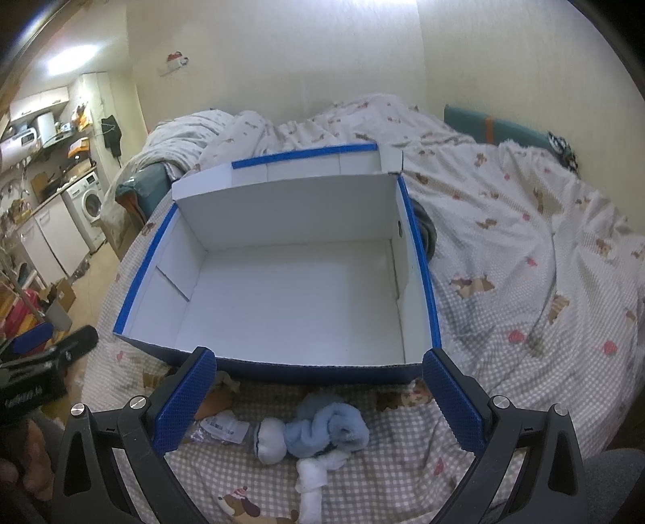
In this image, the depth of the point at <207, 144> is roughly eighty-seven centimetres.
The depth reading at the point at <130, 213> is fifty-one centimetres.
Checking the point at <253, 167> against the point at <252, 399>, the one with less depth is the point at <252, 399>.
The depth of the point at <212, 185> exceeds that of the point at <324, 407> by twenty-seven centimetres.
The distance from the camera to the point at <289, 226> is thirty-seven centimetres.
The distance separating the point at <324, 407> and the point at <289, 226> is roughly twenty-seven centimetres.
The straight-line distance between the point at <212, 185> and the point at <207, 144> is sixty-three centimetres.
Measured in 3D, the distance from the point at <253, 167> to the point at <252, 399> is forty-eight centimetres.
